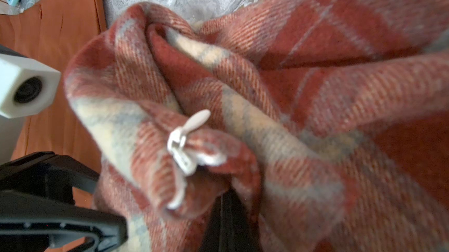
Question: How much do the fingers need to go left or right to get in line with the cloth at pixel 48,33? (in millimeters) Use a full sentence.
Answer: Centering the tool tip on the cloth at pixel 48,33 calls for a sideways translation of 276 millimeters left.

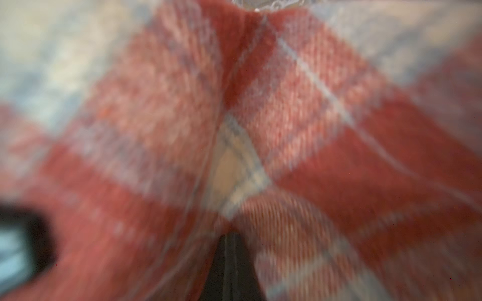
Question: How much do the fingers need to go left or right to get in line with the plaid cloth at pixel 350,73? (in millimeters) Use a full sentence.
Answer: Centering the tool tip on the plaid cloth at pixel 350,73 calls for a sideways translation of 40 millimeters right.

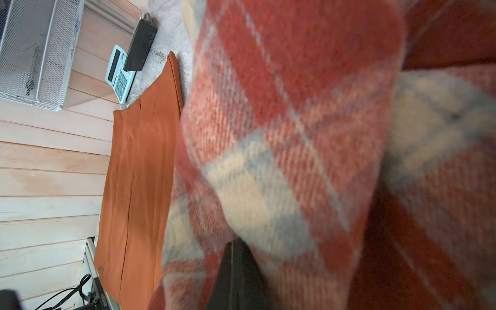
Question: How much do the fingers need to go left or right to get in line with the cloth at pixel 138,183? (in millimeters) Use a full sentence.
Answer: Centering the tool tip on the cloth at pixel 138,183 calls for a sideways translation of 212 millimeters left.

